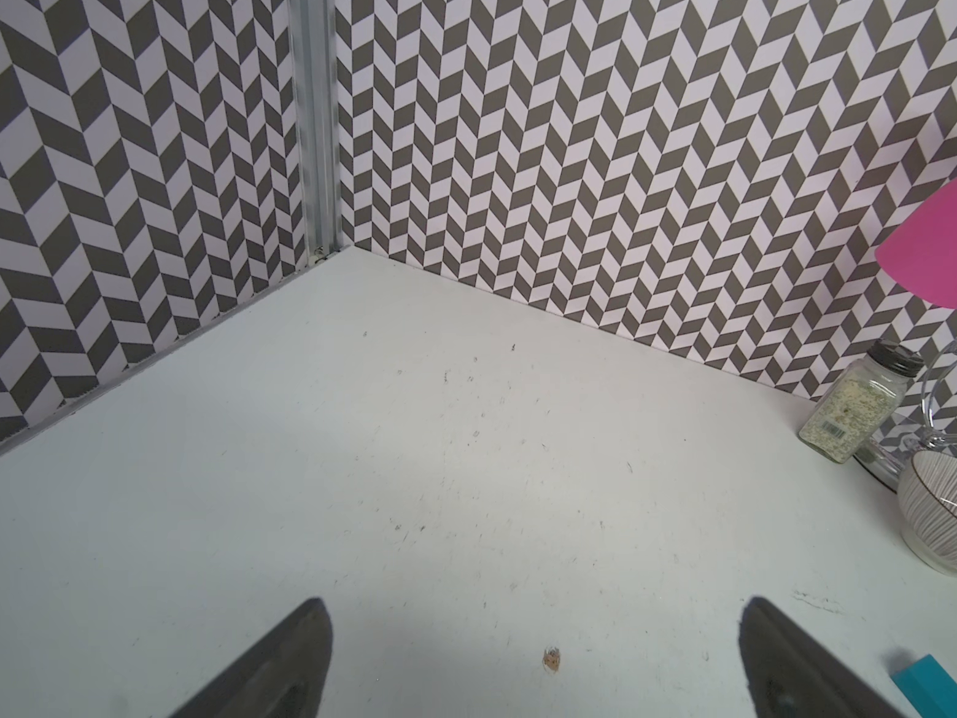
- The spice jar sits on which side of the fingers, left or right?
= right
